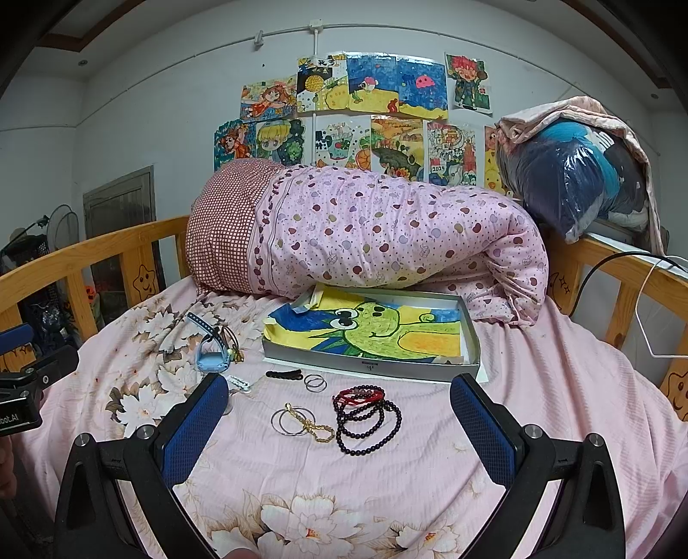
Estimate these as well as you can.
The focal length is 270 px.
How much distance separates the camera from the box seen at 374,364?
1: 8.1cm 2: 37.3cm 3: 17.4cm 4: 80.0cm
Answer: 2
Can you tell me which is farther away, the spot at pixel 279,219 or the spot at pixel 330,411?
1: the spot at pixel 279,219 2: the spot at pixel 330,411
Answer: 1
The spot at pixel 195,109 and the spot at pixel 167,360: which of them is farther from the lens?
1: the spot at pixel 167,360 2: the spot at pixel 195,109
Answer: 2
how far away is the spot at pixel 400,494 from the box seen at 374,364
1: 19.8cm 2: 11.0cm
Answer: 1
Out of the spot at pixel 192,128 and the spot at pixel 434,437, which is closer in?
1: the spot at pixel 434,437 2: the spot at pixel 192,128
Answer: 1
